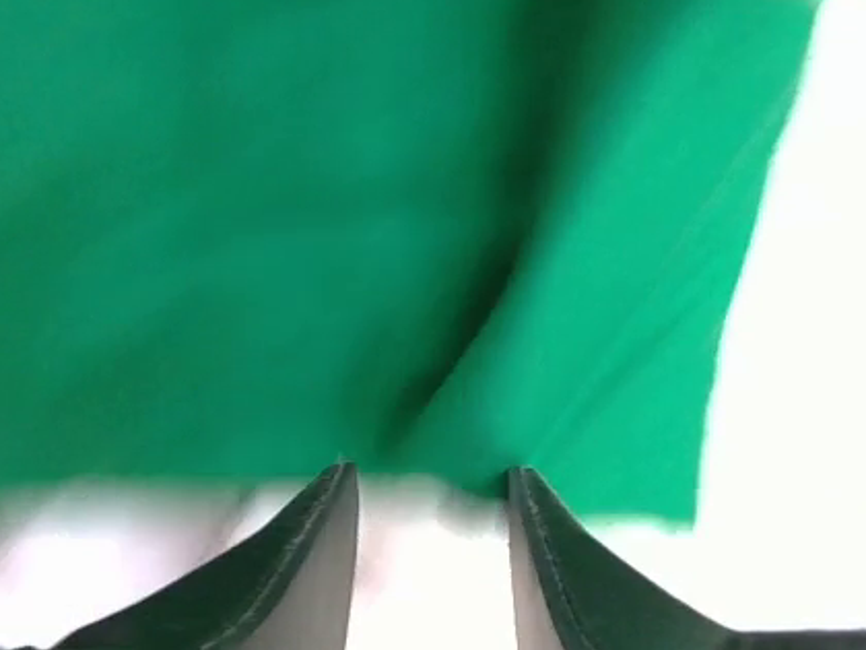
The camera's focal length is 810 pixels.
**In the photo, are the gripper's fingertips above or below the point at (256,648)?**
above

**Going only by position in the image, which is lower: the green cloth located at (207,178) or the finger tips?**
the finger tips

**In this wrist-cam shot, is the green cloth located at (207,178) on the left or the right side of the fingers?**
left

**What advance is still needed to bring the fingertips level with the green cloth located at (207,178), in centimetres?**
4.3

